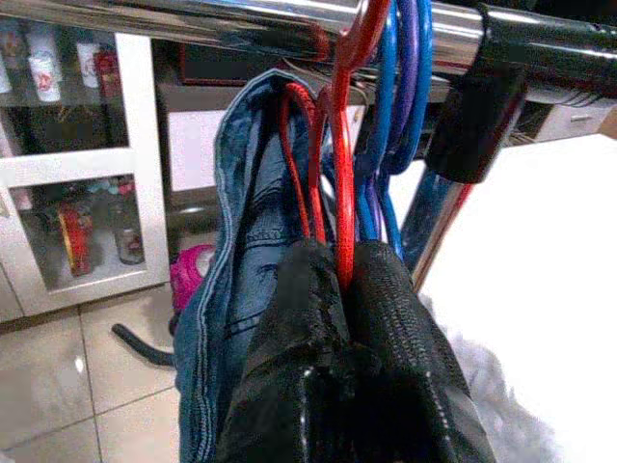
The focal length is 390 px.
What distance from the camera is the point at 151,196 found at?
94.2 centimetres

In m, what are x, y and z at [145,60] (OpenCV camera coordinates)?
(-0.319, -0.321, 0.757)

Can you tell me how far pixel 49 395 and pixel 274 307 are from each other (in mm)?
1055

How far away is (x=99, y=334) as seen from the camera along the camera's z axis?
1006 mm

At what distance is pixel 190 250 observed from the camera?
3.539ft

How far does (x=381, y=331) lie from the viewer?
6.4cm

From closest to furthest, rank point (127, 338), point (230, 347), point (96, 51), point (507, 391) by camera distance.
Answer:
point (230, 347), point (507, 391), point (96, 51), point (127, 338)

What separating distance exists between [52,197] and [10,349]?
0.387 meters

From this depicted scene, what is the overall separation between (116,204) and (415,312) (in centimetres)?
100.3

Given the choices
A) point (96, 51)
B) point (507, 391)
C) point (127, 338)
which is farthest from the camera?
point (127, 338)

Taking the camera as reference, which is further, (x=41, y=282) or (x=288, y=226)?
(x=41, y=282)

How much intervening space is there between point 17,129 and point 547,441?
37.45 inches

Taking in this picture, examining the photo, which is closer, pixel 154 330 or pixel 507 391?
pixel 507 391

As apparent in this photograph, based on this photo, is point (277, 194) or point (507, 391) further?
point (507, 391)

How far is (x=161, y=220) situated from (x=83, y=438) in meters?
0.510

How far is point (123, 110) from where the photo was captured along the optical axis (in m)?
0.824

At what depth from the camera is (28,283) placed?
0.921 m

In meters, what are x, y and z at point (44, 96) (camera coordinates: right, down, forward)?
(-0.518, -0.251, 0.762)

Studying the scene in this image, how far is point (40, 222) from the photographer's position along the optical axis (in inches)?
35.07

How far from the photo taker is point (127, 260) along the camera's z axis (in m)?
1.077

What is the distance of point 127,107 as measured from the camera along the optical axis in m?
0.797

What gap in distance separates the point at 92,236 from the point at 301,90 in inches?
39.40

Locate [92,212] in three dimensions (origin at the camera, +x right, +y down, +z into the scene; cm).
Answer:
(-52.5, -3.0, 94.2)
